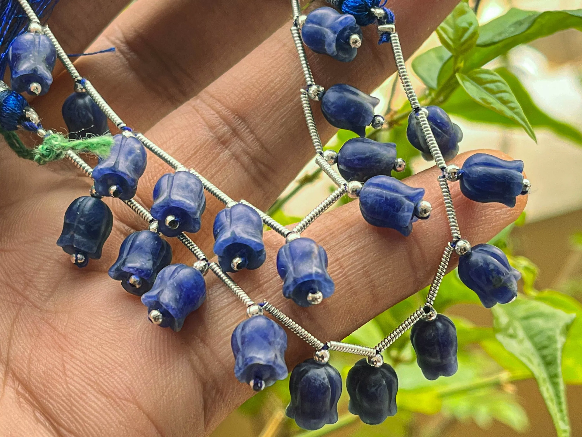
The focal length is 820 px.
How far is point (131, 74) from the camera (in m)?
0.206
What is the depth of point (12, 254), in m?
0.177
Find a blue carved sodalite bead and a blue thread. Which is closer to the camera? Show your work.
Blue carved sodalite bead: pixel (259, 352), depth ≈ 15.1 cm
Blue thread: pixel (92, 53), depth ≈ 19.7 cm
Comparison: 15.1 < 19.7
Answer: blue carved sodalite bead
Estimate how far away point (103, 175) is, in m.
0.164
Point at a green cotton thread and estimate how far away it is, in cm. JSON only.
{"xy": [65, 144], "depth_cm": 16.9}
